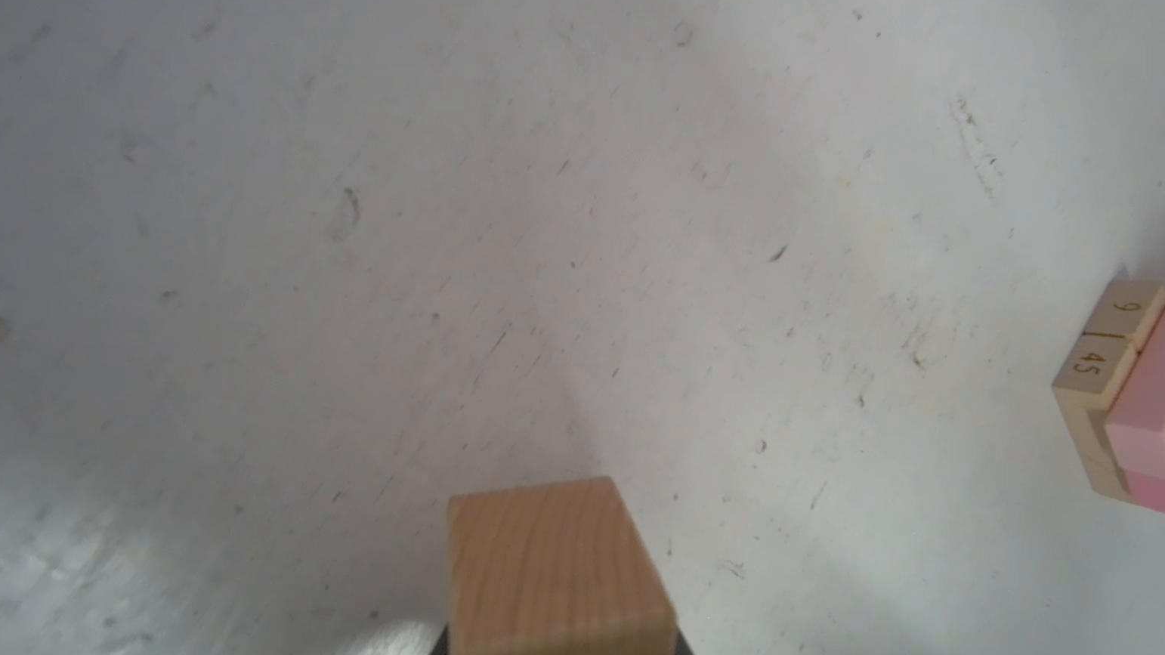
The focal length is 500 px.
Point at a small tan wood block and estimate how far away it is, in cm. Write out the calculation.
Pixel: (515, 625)
Opposite edges: (448, 622), (675, 621)
Size in pixels = √((675 − 448)² + (622 − 621)²) = 227 px
Physical size ≈ 3.1 cm
Distance = focal length × physical size ÷ size in pixels = 500 × 3.1 ÷ 227 = 6.8 cm
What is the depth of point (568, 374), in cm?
10.8
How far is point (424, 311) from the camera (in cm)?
9.4
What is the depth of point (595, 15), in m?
0.100
